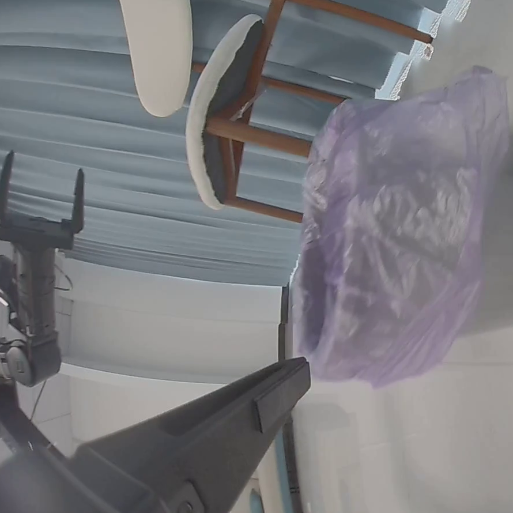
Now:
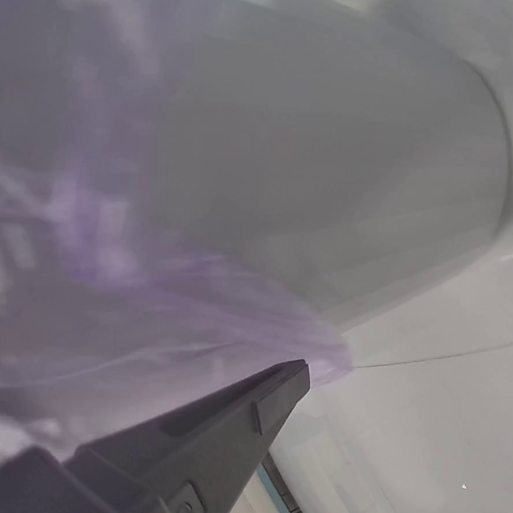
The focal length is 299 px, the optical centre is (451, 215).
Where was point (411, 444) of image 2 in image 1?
[444, 428]
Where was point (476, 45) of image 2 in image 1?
out of view
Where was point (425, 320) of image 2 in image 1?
[486, 338]
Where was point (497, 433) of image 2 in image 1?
[509, 424]
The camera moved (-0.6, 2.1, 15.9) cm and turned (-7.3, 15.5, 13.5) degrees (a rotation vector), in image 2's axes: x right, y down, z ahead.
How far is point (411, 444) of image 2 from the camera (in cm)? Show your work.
Match in image 1: (444, 428)
Lens distortion: too large to triangulate
Depth ~ 32.4 cm
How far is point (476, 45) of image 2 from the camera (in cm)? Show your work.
Match in image 1: out of view, so can't triangulate
Depth ~ 19.2 cm
